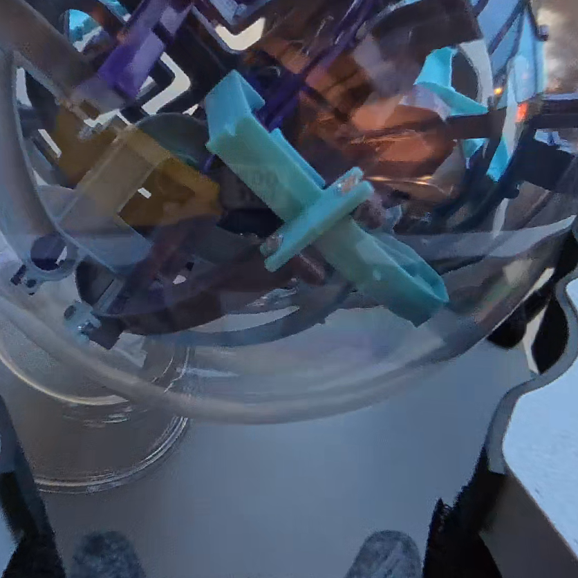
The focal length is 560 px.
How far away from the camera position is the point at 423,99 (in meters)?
0.096

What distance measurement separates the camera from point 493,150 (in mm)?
102

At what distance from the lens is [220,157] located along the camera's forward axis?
0.308 feet

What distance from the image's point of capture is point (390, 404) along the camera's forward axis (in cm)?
31.8

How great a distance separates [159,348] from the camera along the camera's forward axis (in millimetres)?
110

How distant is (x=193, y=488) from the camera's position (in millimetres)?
211
